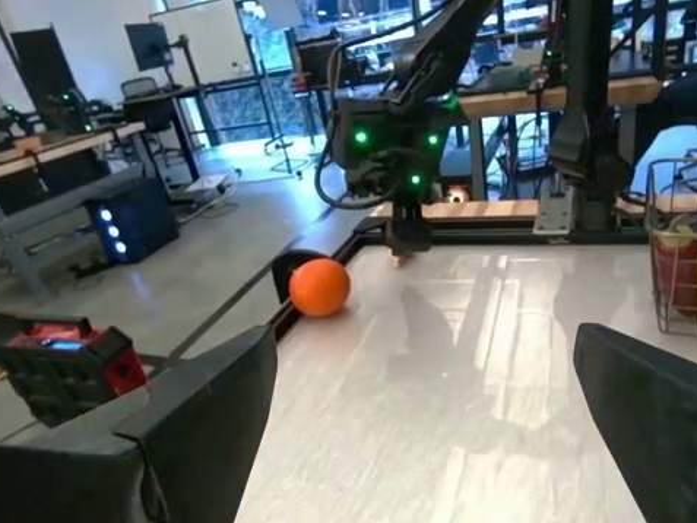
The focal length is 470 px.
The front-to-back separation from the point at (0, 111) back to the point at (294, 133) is 4ft.
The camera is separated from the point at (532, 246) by 2ft.
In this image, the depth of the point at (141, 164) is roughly 12ft.
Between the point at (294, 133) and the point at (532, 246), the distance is 15ft.
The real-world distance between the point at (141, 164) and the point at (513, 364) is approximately 12ft.
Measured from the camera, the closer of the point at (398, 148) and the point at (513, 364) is the point at (513, 364).
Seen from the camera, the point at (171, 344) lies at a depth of 7ft.
